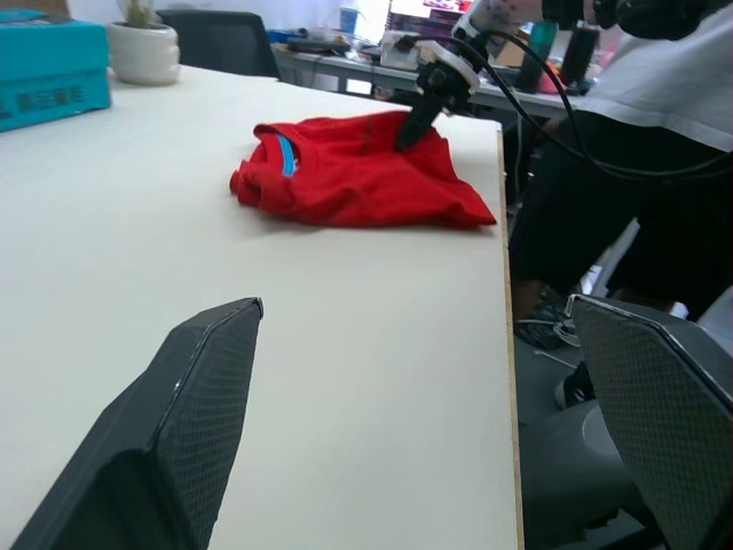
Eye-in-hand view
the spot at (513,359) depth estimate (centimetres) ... 25
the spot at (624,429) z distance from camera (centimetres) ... 8
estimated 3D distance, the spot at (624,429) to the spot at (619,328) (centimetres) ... 2
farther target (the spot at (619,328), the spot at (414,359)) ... spot at (414,359)
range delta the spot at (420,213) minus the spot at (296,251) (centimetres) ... 6
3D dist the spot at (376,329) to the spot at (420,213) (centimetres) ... 14
